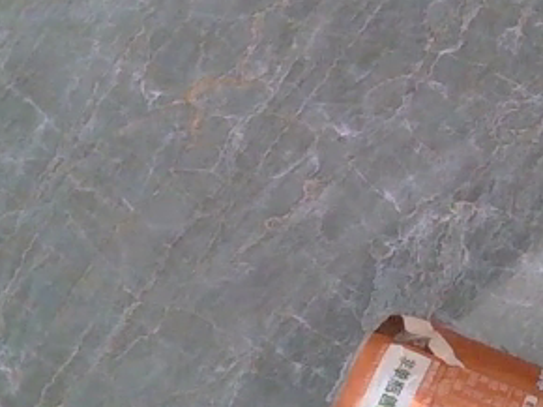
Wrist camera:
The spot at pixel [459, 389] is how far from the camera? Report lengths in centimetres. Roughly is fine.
About 21 centimetres

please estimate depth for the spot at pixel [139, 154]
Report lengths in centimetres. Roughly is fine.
About 36 centimetres

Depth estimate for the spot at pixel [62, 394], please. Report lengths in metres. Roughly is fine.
About 0.33 metres

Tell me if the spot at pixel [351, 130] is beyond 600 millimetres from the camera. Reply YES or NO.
NO

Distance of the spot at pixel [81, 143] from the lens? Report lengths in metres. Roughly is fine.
About 0.38 metres

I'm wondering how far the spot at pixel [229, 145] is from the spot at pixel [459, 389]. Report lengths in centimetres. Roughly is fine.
About 18 centimetres

